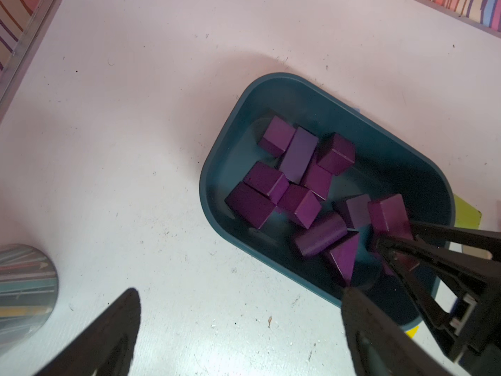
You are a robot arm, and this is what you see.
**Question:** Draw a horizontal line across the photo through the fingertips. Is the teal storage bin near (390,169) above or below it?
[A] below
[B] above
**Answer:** [B]

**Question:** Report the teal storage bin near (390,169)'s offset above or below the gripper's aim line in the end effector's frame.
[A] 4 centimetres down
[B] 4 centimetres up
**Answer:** [A]

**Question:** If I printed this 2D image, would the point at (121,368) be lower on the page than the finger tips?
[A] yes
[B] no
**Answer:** [A]

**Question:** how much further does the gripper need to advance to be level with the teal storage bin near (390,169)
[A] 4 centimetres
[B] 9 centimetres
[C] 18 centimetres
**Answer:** [C]

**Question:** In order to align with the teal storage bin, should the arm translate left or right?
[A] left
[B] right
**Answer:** [B]

